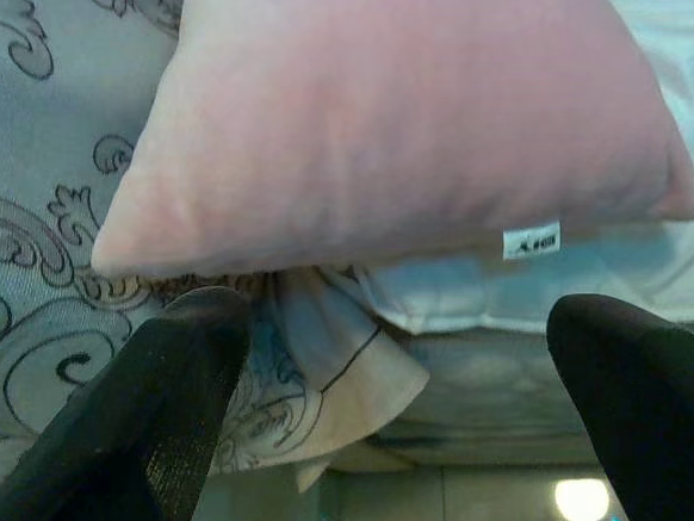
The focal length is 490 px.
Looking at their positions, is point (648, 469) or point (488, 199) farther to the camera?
point (488, 199)

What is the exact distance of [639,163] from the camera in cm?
22.2

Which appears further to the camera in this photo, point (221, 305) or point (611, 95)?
point (611, 95)

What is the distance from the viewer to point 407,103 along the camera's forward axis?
0.203m

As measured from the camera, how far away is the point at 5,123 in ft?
0.717

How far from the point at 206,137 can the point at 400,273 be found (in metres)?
0.143

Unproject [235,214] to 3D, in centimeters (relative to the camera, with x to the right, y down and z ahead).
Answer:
(-4.9, -2.0, 21.5)

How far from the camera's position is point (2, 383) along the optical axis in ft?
0.704

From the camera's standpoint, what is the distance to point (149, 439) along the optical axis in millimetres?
61

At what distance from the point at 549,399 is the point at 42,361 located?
386 millimetres

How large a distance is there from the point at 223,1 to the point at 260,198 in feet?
0.342

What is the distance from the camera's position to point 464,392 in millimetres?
421

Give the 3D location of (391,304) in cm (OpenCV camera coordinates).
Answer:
(2.8, 2.8, 30.9)

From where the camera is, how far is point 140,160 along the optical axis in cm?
22.2

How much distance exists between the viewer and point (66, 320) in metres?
0.221

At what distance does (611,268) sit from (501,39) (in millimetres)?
167

